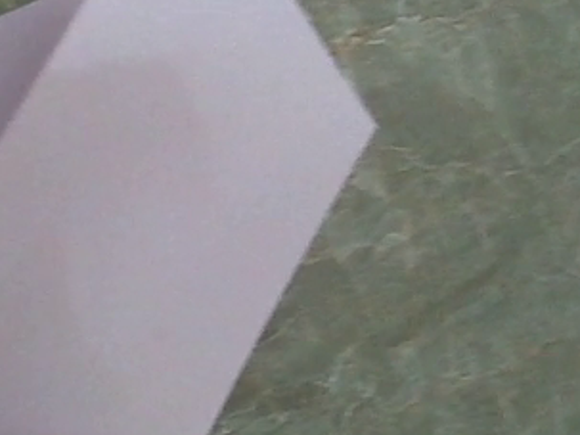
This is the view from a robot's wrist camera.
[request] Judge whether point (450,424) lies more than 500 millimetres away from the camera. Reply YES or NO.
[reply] NO.
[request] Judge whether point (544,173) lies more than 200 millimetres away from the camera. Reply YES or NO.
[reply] YES.
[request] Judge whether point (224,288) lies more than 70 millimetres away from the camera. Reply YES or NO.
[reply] YES.
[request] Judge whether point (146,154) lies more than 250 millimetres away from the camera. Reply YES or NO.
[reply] NO.
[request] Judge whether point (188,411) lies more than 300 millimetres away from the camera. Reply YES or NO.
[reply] NO.
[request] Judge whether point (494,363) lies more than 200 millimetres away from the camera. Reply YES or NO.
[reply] YES.
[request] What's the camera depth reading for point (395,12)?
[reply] The image puts point (395,12) at a depth of 258 millimetres.
